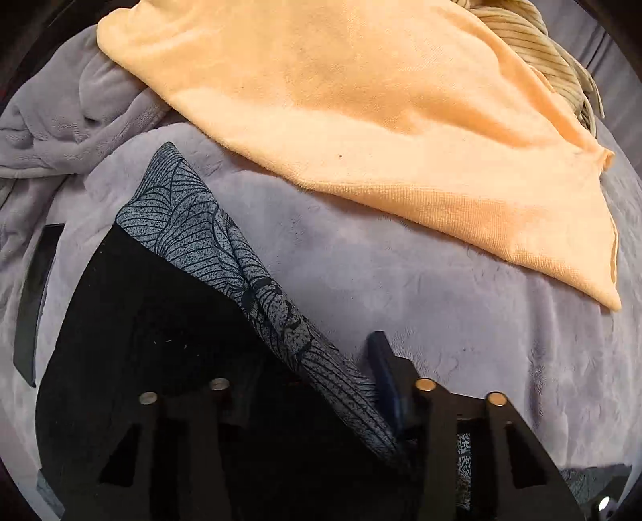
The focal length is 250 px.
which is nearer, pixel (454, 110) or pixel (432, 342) Pixel (432, 342).
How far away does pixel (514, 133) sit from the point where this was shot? Approx. 15.7 cm.
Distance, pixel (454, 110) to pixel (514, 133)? Approx. 7.7 cm.
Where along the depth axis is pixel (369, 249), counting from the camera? Approx. 13.4 cm.
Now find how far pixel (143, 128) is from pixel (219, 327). Approx. 18.8 cm.
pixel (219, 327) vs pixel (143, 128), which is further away Pixel (143, 128).
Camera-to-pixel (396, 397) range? Approx. 7.4 cm.
